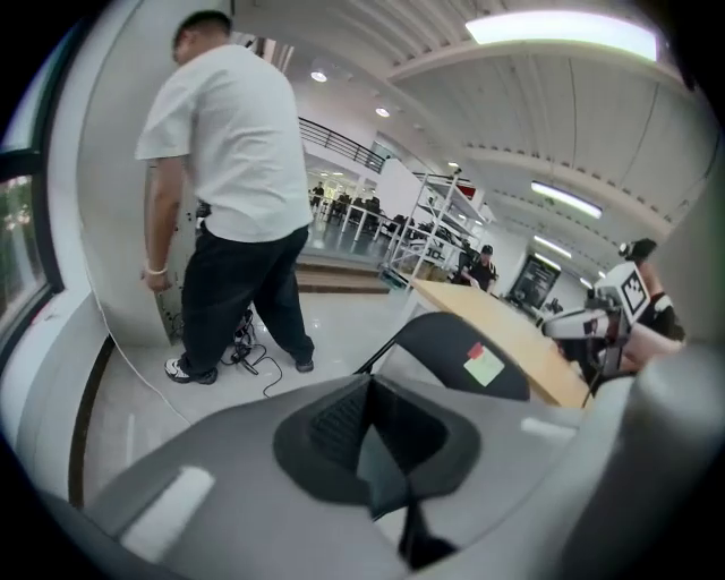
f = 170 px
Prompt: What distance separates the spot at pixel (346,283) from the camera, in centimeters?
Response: Looks like 202.2 cm.

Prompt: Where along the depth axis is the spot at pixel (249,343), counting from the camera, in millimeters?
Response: Roughly 948 mm from the viewpoint.

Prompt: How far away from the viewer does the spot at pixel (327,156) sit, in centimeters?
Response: 563.3 cm from the camera.

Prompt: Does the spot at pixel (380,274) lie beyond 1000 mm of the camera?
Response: yes

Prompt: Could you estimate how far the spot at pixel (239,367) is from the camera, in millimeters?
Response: The depth is 789 mm.

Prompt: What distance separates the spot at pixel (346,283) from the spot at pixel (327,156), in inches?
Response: 253.0 in

